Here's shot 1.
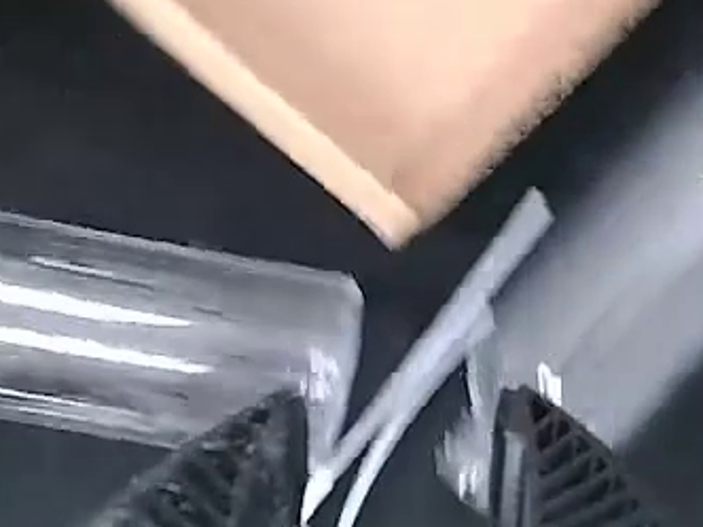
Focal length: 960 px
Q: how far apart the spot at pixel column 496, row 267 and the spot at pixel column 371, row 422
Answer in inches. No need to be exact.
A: 2 in.
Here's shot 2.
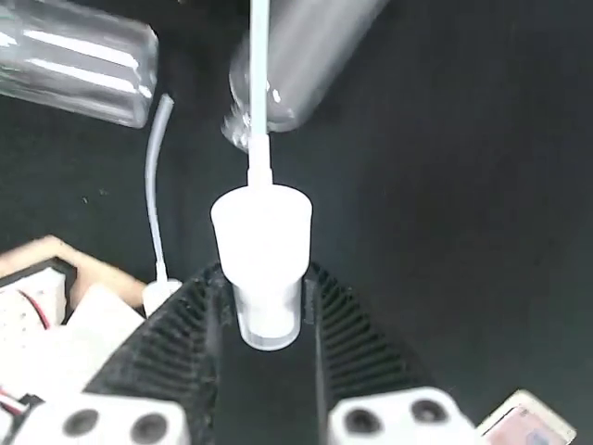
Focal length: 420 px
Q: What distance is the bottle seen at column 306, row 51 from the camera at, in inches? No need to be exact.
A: 7 in.
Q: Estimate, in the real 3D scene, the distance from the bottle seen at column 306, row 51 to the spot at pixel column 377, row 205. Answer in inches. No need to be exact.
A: 4 in.
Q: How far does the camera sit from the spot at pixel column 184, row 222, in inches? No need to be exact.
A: 9 in.
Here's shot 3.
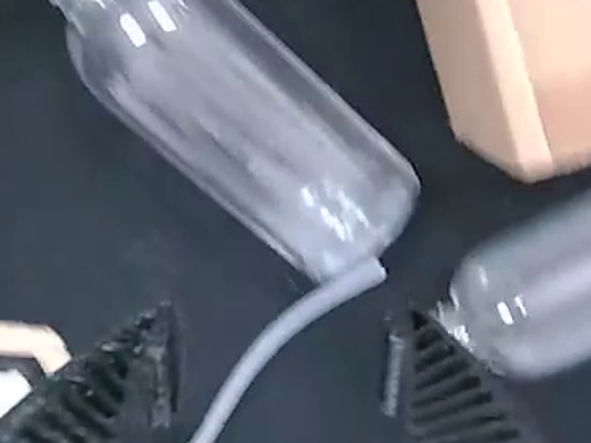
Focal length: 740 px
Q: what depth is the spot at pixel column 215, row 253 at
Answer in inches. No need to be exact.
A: 9 in.
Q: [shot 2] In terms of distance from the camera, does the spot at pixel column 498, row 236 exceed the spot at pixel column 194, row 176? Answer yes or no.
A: Yes.
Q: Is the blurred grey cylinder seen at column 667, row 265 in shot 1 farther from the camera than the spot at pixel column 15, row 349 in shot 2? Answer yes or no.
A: No.
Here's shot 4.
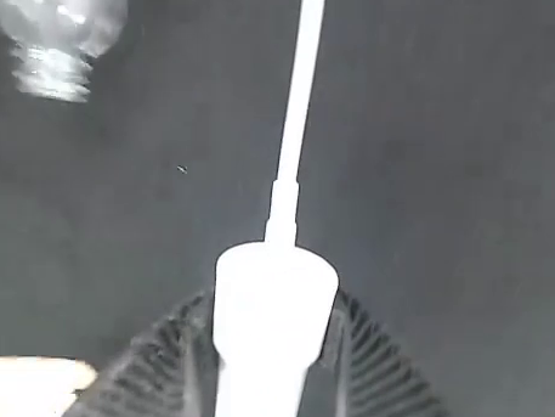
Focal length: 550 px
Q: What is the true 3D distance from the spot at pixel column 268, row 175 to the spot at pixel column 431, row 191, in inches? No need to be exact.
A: 3 in.
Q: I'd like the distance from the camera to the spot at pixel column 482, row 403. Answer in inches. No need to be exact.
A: 10 in.
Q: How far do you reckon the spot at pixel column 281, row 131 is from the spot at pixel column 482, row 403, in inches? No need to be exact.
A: 7 in.
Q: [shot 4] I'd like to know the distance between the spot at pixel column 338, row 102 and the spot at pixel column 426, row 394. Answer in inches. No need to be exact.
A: 6 in.
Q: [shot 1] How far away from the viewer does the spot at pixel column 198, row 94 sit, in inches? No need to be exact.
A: 9 in.
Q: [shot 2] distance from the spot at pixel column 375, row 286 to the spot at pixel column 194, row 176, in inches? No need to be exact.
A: 5 in.
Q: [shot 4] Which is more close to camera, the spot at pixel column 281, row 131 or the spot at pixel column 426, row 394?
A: The spot at pixel column 426, row 394.
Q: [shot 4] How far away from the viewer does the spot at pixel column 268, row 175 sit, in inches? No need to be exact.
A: 9 in.
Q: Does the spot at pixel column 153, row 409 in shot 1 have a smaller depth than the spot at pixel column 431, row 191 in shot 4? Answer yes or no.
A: Yes.
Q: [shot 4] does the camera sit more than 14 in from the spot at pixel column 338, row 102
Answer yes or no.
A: No.
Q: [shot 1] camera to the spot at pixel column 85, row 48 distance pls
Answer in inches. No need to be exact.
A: 8 in.
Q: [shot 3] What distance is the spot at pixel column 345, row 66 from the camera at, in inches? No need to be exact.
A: 9 in.
